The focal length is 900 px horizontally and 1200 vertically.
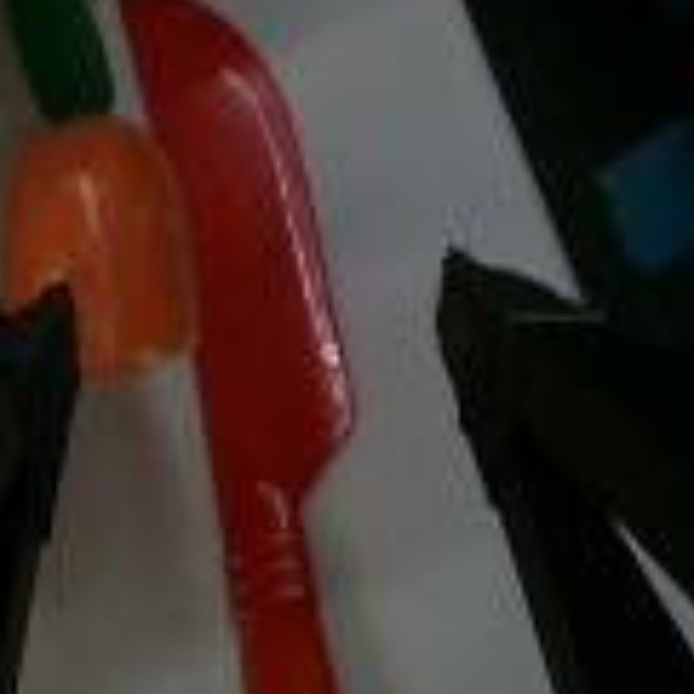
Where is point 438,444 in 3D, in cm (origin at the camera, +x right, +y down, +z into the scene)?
(2.3, 1.8, 24.1)

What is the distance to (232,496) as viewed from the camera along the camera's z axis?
0.237 m

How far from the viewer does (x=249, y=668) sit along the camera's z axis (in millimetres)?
233

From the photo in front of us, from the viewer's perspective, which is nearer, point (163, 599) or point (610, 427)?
point (610, 427)

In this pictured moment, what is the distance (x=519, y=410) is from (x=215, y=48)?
15.4 centimetres

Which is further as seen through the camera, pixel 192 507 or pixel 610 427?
pixel 192 507

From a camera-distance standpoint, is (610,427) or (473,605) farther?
(473,605)

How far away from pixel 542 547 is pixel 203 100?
0.517 ft

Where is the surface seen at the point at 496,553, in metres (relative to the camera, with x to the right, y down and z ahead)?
(0.036, 0.038, 0.238)

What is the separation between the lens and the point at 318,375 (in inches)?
9.48

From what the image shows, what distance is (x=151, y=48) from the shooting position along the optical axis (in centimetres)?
25.0

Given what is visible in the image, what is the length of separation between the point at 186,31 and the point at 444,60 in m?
0.073

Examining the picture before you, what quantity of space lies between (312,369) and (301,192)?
1.44 inches

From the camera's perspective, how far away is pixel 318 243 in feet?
0.805

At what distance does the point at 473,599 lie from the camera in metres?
0.236

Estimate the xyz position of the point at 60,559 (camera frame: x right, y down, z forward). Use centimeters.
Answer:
(-7.6, 4.2, 23.7)

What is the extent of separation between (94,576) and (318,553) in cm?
5.9

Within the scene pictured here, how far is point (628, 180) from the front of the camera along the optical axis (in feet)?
0.822

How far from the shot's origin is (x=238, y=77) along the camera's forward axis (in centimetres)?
24.9

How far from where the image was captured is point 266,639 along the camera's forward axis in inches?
9.19

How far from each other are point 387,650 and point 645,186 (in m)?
0.113
